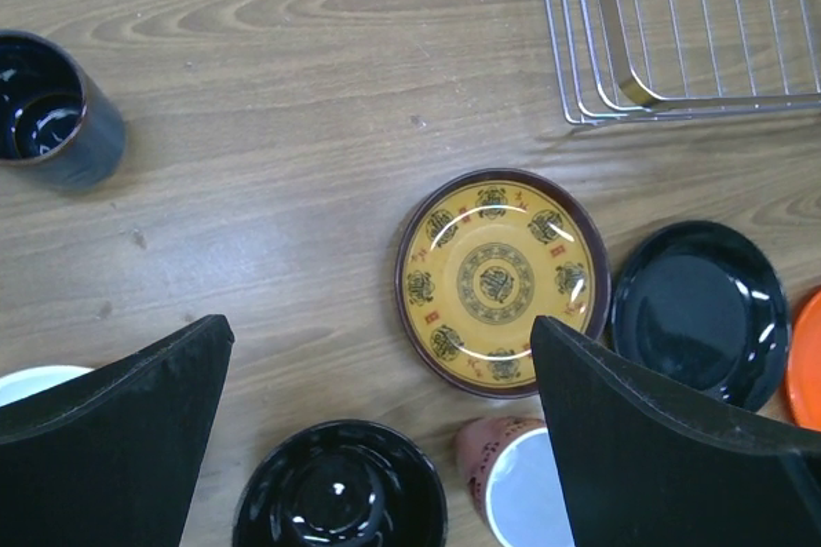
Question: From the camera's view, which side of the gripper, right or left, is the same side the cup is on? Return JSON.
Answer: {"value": "right"}

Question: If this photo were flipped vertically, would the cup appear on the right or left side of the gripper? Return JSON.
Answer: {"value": "right"}

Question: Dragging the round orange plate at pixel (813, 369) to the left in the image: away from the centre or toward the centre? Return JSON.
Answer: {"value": "toward the centre"}

